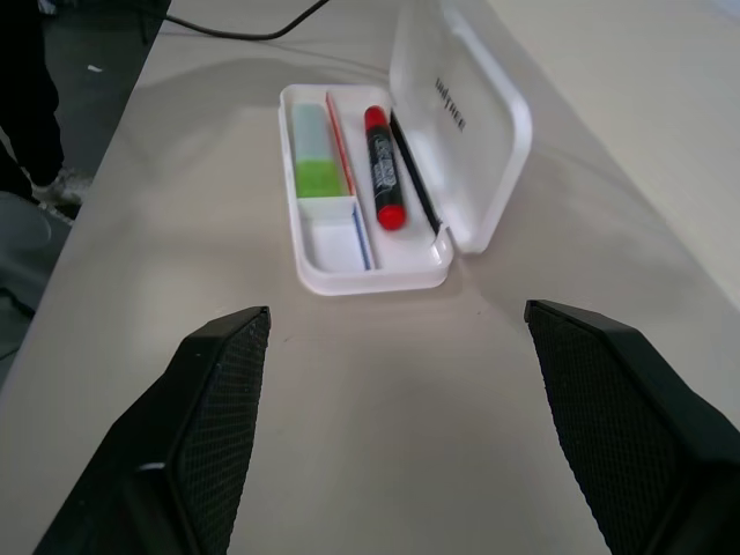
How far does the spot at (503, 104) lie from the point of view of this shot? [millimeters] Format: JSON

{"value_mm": 202}

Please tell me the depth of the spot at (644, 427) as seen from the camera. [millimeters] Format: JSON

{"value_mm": 62}

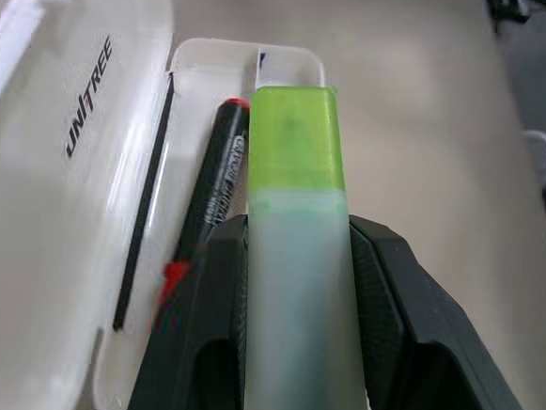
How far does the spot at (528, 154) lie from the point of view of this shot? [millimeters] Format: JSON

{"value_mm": 203}

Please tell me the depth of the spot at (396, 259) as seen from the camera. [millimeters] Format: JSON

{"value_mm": 71}

